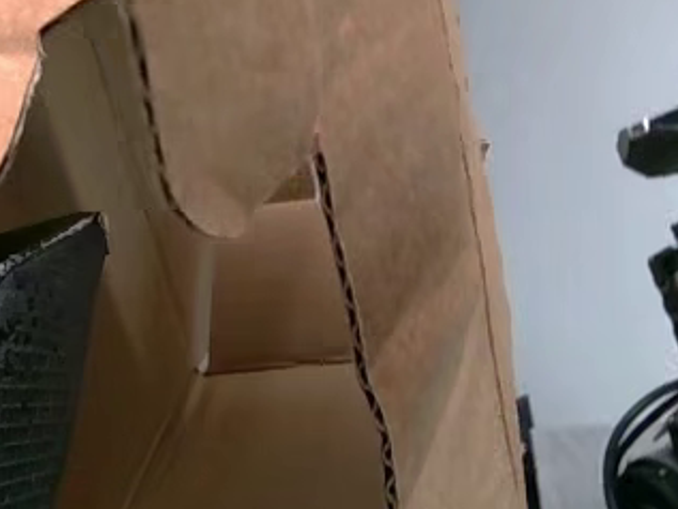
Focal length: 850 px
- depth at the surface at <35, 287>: 8 cm
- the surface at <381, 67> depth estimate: 8 cm
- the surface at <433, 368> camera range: 9 cm
